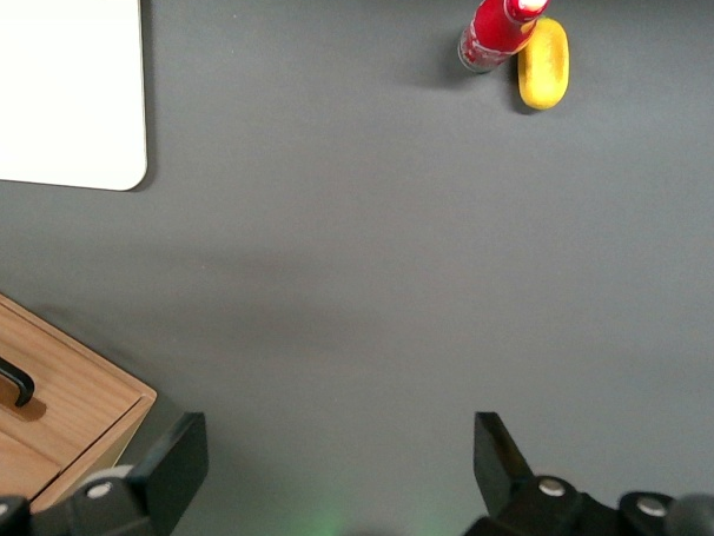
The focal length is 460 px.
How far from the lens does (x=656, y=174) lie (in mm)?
498

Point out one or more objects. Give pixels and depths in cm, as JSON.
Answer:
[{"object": "tray", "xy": [65, 88], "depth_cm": 52.2}]

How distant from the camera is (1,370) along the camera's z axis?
0.478 m

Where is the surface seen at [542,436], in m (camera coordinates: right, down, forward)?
(0.247, 0.225, 0.599)

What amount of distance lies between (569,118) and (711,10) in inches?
6.50

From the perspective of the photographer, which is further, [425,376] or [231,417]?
[231,417]

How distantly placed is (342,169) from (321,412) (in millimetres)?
324

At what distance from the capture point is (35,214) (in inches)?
22.34

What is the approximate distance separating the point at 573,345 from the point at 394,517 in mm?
353

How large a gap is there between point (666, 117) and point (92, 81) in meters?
0.640

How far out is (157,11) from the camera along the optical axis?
0.494 meters

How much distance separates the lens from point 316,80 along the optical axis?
50.1 cm

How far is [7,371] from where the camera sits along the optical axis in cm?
48.1

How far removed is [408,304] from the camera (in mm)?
563

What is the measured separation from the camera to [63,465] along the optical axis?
47.3cm

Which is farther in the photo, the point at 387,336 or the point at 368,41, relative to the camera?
the point at 387,336

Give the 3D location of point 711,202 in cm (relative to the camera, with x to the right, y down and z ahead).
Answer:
(40.1, -7.5, 50.2)

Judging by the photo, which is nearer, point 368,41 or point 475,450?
point 475,450
